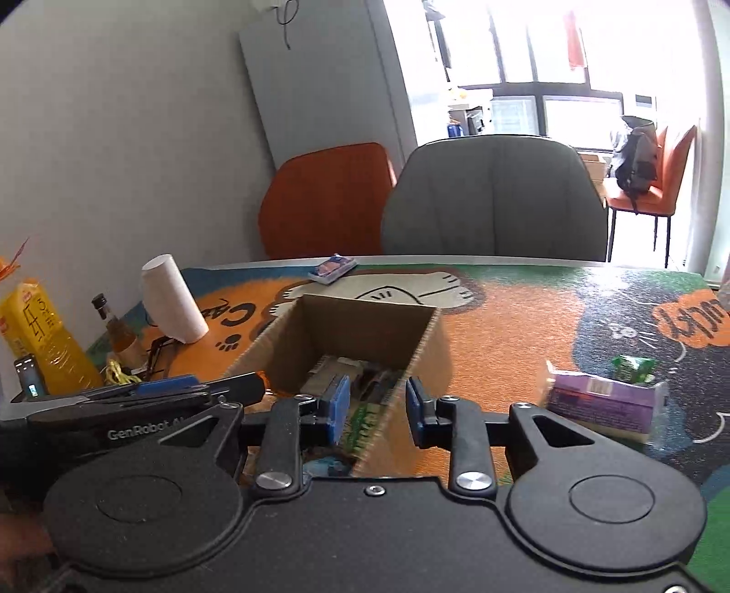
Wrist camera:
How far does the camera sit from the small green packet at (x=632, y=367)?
25.4 centimeters

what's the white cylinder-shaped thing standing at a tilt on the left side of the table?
it looks like a roll of paper towels.

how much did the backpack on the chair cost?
can't tell from the photo

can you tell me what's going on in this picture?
a black gripper is in front of an open cardboard box with items in it, on a colourful cat-themed table with a few other things around and chairs behind it.

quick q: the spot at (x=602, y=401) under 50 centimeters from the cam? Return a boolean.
true

